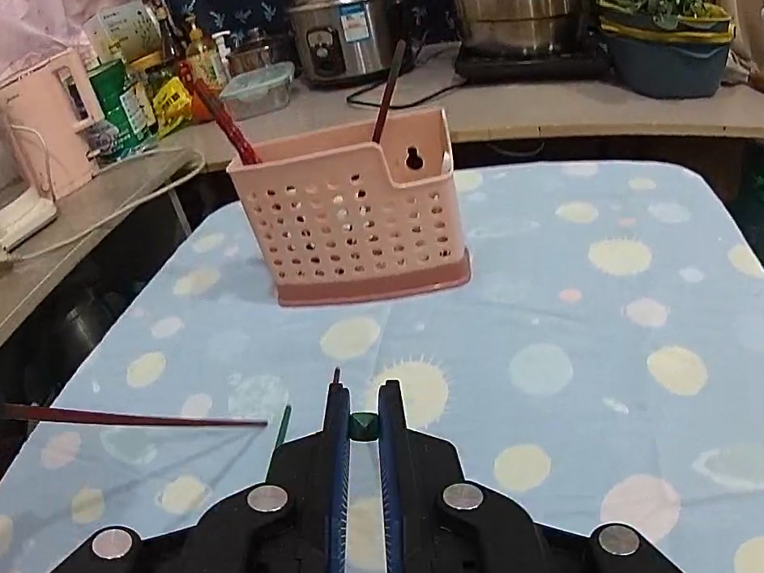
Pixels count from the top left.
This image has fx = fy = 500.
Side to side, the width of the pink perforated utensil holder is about 18 cm.
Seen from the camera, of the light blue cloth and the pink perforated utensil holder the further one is the pink perforated utensil holder.
